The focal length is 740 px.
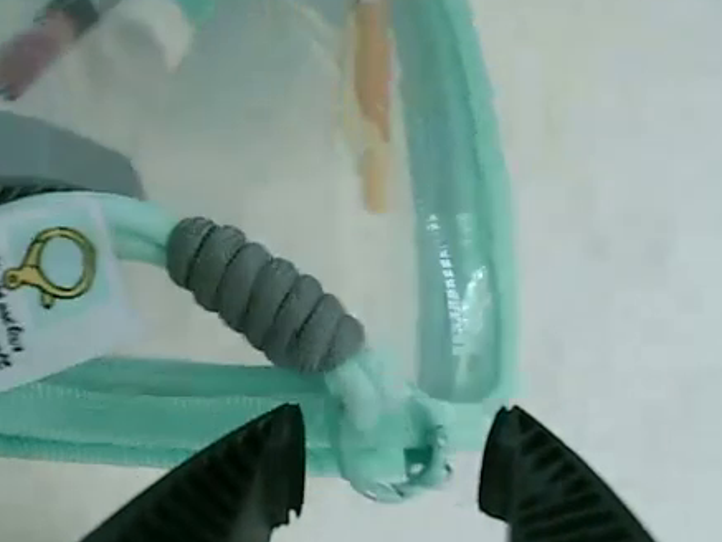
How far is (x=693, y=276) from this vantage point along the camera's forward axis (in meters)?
0.300

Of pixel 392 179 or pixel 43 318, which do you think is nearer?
pixel 43 318

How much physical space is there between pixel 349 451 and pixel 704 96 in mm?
226

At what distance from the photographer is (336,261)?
0.894 ft

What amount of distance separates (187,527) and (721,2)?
0.285 m

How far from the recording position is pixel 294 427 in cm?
13.1

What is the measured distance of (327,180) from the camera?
26.9 cm

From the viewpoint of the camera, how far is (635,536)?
3.87 inches

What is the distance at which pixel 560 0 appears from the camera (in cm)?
28.1

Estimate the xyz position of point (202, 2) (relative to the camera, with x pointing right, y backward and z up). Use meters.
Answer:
(-0.053, -0.256, 0.090)

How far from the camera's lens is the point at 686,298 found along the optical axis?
0.300 meters

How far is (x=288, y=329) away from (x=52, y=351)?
4.0 centimetres

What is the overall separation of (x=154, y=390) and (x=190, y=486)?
0.134 feet

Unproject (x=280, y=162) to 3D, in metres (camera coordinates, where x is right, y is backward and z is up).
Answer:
(-0.029, -0.266, 0.038)

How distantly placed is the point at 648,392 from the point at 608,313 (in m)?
0.039

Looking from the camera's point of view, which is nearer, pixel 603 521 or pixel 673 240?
pixel 603 521

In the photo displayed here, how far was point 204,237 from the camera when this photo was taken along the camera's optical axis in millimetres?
131

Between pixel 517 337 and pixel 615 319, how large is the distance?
4.1 centimetres

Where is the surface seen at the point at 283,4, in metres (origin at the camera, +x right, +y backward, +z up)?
(-0.027, -0.261, 0.091)

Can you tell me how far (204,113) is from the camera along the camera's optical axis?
26.1 centimetres

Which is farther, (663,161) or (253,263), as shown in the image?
(663,161)
